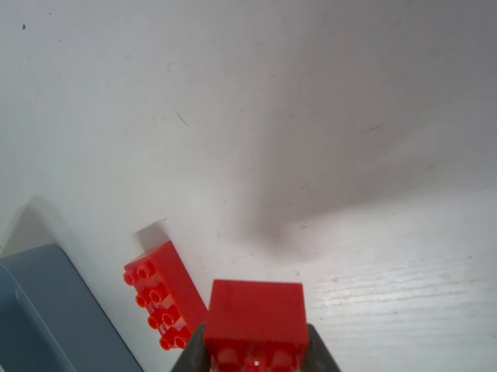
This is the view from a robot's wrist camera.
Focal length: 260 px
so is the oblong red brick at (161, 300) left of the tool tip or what yes
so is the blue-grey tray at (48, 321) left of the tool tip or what yes
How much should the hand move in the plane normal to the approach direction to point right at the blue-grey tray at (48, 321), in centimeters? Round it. It's 17 cm left and 9 cm down in the gripper's frame.
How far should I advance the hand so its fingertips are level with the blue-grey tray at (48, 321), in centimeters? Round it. Looks like 8 cm.
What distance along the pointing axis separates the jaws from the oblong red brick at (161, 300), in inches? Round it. About 2 in.
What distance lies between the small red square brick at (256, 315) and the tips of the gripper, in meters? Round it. Distance is 0.02 m.
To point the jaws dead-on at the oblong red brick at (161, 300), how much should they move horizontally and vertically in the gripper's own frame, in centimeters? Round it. Move 6 cm left and 4 cm down.
